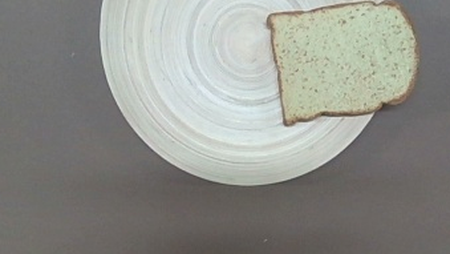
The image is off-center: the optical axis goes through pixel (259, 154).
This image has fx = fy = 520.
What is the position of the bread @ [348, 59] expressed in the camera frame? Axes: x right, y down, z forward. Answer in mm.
88, -94, 509
